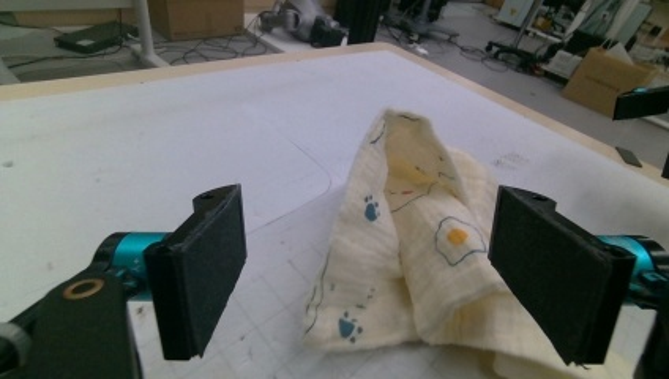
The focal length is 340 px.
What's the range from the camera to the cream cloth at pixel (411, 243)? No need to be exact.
Around 19 centimetres.

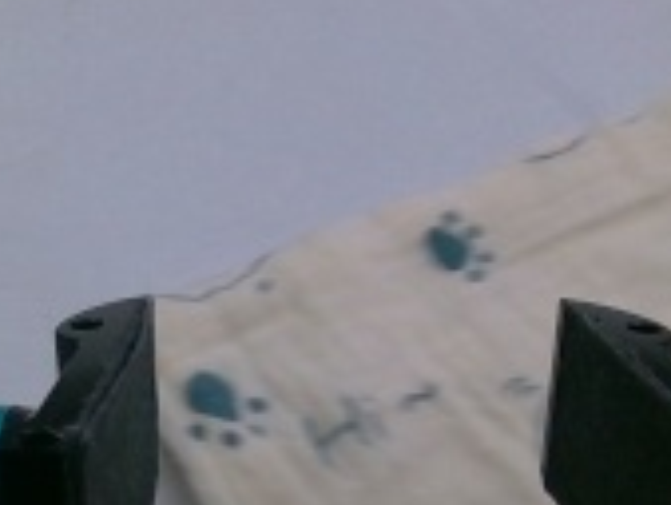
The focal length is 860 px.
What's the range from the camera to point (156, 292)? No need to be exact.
Around 17 centimetres.

